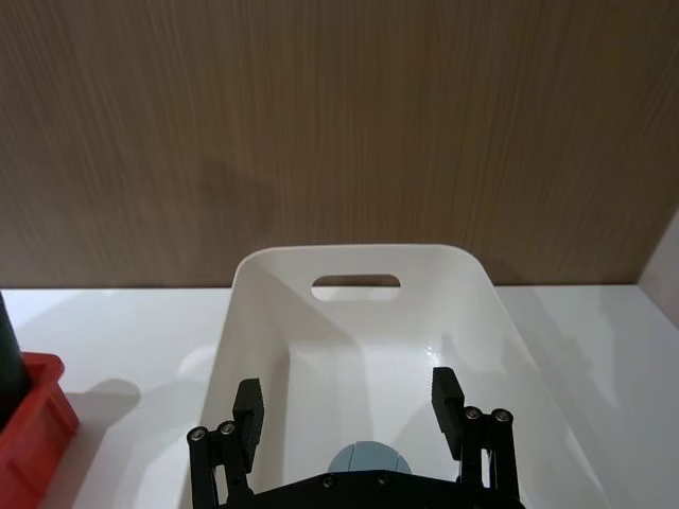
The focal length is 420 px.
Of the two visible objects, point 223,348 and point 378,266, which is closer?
point 223,348

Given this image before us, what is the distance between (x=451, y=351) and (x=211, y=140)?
0.296 m

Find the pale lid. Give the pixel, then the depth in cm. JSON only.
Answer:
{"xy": [368, 459], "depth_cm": 24.1}

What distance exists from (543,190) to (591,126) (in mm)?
71

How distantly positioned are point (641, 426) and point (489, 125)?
0.962 feet

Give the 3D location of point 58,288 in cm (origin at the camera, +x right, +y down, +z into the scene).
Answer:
(-33.2, 4.1, 49.4)

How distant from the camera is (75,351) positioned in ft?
1.367

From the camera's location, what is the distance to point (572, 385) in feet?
1.265

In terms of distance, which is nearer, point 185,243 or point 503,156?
point 503,156

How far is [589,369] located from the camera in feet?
1.312

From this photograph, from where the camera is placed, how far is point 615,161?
405 millimetres

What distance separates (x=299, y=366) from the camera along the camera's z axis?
394mm

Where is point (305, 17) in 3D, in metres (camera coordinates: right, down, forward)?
(-0.026, -0.189, 0.329)

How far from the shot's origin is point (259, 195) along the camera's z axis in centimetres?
42.3

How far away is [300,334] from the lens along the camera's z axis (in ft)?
1.308

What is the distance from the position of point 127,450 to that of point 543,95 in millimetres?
461

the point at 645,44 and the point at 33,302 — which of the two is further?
the point at 33,302

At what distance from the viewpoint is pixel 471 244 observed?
462mm
